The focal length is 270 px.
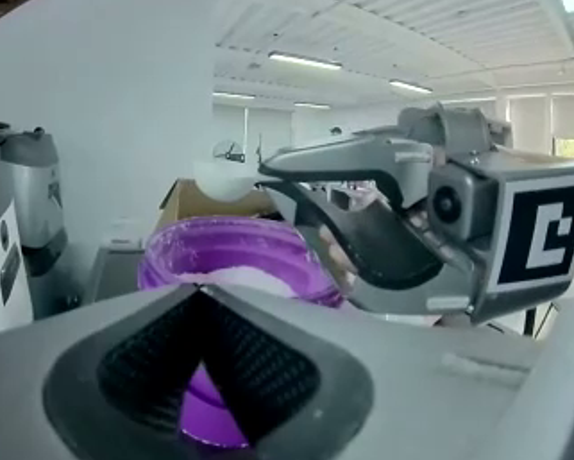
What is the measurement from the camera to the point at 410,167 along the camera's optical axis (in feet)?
0.551

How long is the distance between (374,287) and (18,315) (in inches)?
20.92

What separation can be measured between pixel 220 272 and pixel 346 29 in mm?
3394

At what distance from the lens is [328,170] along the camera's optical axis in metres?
0.173

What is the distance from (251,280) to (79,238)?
4.459 ft

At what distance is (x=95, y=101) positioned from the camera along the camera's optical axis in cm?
96.9

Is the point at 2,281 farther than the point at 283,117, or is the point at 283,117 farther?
the point at 283,117

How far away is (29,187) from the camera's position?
1.988ft

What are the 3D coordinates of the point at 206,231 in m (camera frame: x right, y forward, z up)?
(-0.085, 0.286, -0.004)

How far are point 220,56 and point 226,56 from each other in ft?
0.270

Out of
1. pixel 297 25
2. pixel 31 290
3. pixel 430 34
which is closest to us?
pixel 31 290

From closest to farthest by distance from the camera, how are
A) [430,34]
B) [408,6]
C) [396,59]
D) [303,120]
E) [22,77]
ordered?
[22,77] < [408,6] < [430,34] < [396,59] < [303,120]

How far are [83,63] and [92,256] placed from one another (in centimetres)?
105.9

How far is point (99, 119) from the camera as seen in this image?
1014 millimetres

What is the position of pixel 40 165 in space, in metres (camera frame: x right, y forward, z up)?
(-0.816, 0.641, 0.172)

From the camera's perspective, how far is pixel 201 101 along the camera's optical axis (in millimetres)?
1300

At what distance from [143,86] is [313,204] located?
1.340m

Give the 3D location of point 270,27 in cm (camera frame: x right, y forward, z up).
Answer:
(-4.1, 258.2, 228.1)

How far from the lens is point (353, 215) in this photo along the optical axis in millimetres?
195

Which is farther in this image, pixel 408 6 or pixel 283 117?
pixel 283 117

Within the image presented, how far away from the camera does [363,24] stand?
241.1 cm

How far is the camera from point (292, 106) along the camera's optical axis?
191.15 inches

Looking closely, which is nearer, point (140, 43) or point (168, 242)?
point (168, 242)
